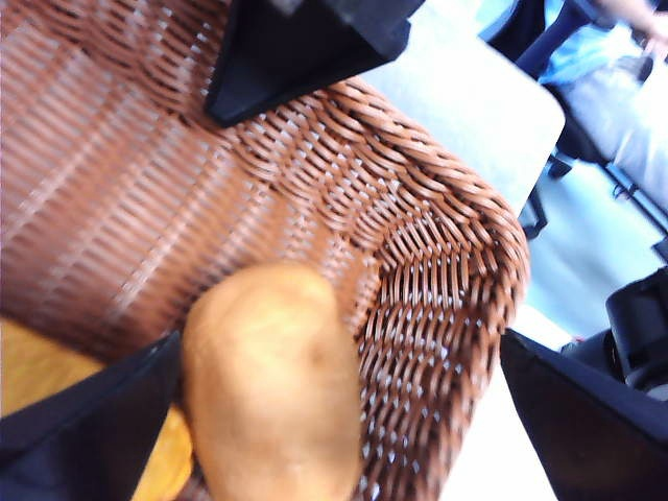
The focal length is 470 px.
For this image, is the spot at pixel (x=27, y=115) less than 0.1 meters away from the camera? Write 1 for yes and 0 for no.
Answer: 0
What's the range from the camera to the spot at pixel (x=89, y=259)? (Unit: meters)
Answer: 0.194 meters
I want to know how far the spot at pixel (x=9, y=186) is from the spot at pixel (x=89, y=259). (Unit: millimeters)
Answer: 41 millimeters
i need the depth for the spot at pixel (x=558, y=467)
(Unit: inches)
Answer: 3.7 inches
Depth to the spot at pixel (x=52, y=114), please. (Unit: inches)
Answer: 8.0 inches
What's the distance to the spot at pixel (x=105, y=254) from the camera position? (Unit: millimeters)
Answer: 197 millimeters
